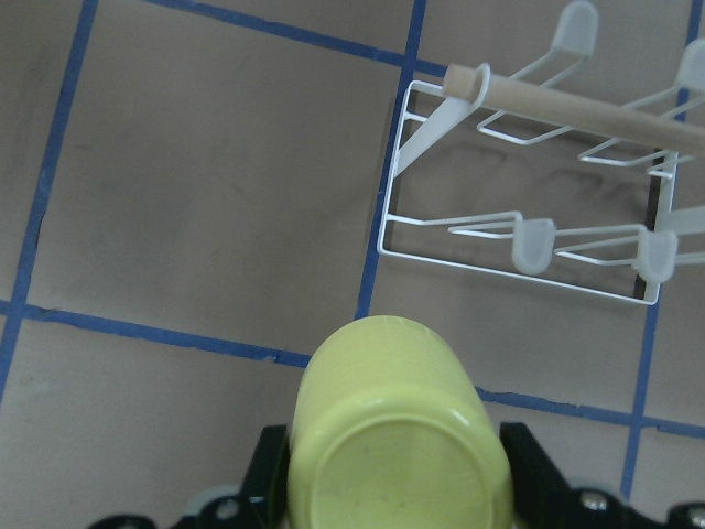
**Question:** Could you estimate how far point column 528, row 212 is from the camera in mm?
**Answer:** 406 mm

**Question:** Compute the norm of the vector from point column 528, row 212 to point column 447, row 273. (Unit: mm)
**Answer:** 82 mm

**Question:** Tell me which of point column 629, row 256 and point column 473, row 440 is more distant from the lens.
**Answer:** point column 629, row 256

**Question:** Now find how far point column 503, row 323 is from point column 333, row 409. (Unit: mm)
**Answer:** 292 mm

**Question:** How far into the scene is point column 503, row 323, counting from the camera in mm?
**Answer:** 401 mm

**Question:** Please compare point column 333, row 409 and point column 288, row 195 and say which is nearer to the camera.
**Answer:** point column 333, row 409

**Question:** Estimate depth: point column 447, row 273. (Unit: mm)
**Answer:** 396 mm

